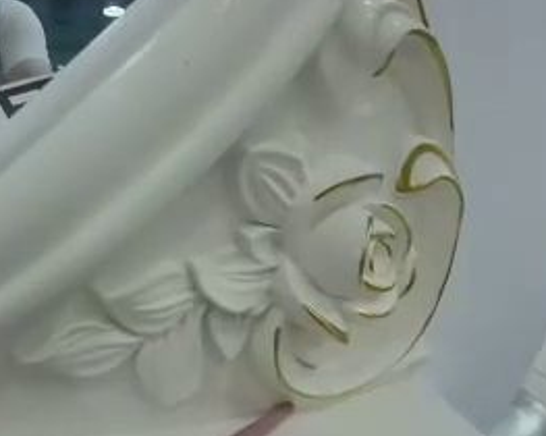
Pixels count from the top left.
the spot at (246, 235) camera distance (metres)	0.118
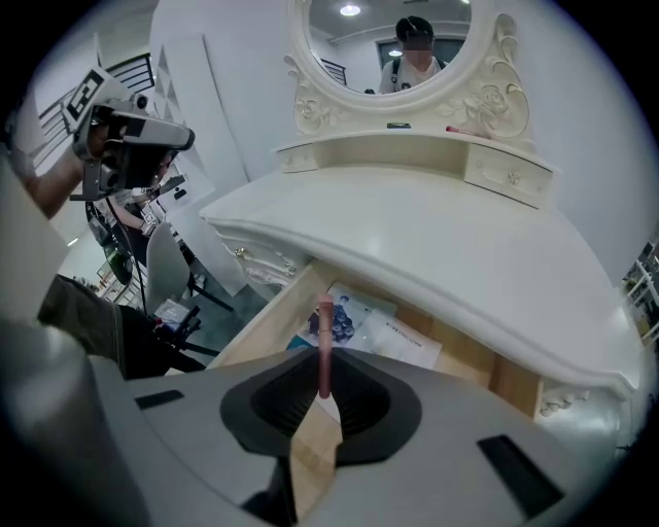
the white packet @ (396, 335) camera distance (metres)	0.195
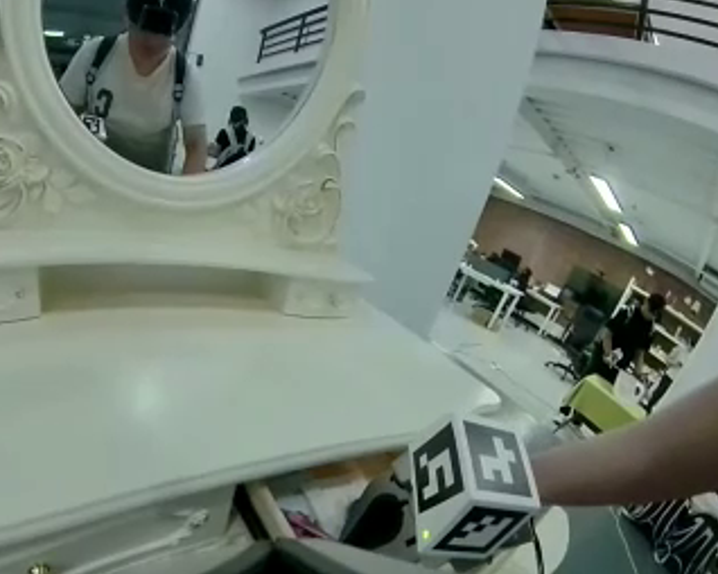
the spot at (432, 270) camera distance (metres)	1.058
